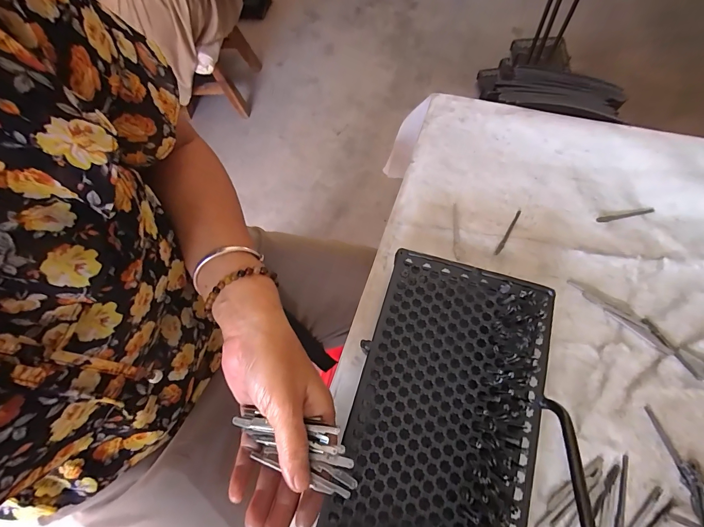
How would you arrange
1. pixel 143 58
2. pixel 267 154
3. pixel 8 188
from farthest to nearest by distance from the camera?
pixel 267 154 → pixel 143 58 → pixel 8 188

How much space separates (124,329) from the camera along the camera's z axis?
238mm

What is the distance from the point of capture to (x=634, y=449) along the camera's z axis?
12.20 inches

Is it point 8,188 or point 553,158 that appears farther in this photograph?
point 553,158

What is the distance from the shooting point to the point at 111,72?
0.222 meters

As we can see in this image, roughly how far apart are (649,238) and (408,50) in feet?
4.245

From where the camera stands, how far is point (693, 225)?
1.263 ft

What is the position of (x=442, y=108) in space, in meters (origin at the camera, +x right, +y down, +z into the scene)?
(0.124, -0.211, 0.465)

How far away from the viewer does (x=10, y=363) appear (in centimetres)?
18.9

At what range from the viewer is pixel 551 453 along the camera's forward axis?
1.023 ft

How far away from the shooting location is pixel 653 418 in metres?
0.318

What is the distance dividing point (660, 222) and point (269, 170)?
3.721 feet

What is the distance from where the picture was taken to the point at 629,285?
1.196 ft

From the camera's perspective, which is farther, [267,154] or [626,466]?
[267,154]

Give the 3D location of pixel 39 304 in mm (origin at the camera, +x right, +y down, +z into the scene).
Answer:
(-181, 24, 198)

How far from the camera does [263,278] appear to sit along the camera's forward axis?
26.9 cm

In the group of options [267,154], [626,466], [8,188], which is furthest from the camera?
[267,154]

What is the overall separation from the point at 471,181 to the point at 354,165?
0.835m

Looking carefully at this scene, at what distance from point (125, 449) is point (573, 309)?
1.522 feet

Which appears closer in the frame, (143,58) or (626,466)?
(143,58)

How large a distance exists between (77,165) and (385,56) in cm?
147.8

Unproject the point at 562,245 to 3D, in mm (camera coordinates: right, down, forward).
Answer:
(233, -20, 379)

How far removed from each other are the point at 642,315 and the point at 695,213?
0.490 ft
